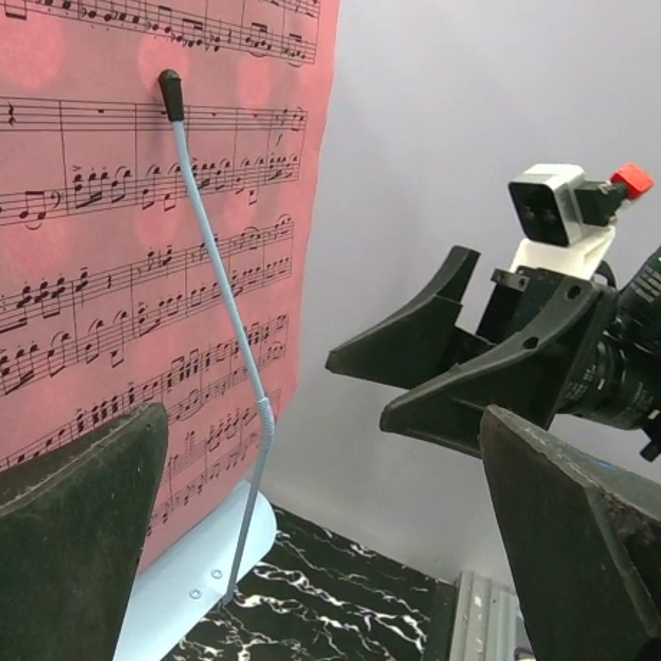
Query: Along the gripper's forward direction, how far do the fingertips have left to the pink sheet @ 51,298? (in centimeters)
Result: 2 centimeters along the approach axis.
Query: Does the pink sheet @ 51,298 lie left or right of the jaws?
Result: Confirmed: left.
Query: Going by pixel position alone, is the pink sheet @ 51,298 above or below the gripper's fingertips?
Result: The pink sheet @ 51,298 appears above the gripper's fingertips in the picture.
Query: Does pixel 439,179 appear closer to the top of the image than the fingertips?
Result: Yes.
